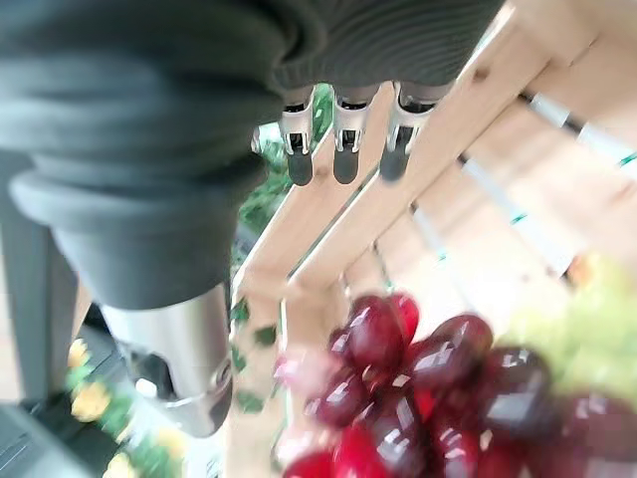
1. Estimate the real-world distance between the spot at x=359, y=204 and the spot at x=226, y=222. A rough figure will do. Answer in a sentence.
A straight line from the spot at x=359, y=204 to the spot at x=226, y=222 would be 343 mm long.
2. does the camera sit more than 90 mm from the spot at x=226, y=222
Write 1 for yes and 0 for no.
0
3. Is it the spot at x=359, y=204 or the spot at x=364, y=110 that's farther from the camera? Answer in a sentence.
Out of the spot at x=359, y=204 and the spot at x=364, y=110, the one further from the camera is the spot at x=359, y=204.
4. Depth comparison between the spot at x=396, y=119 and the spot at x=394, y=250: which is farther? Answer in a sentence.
Of the spot at x=396, y=119 and the spot at x=394, y=250, the camera is farther from the spot at x=394, y=250.
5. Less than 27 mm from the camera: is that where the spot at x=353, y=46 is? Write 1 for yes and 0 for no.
0
